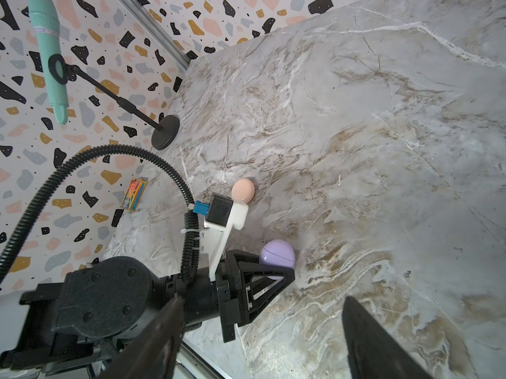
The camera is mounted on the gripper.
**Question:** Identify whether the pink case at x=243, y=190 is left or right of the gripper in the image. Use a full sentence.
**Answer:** Relative to the end effector, the pink case falls on the left.

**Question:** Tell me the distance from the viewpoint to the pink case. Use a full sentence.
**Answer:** By my estimate, the pink case is 40.6cm from the camera.

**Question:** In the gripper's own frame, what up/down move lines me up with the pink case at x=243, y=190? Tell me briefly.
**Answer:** Shift 10.1cm down.

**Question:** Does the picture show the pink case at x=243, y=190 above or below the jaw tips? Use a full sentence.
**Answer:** The pink case at x=243, y=190 appears above the jaw tips in the picture.

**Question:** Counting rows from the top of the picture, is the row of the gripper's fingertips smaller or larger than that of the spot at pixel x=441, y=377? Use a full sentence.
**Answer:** The row number is smaller for the gripper's fingertips.

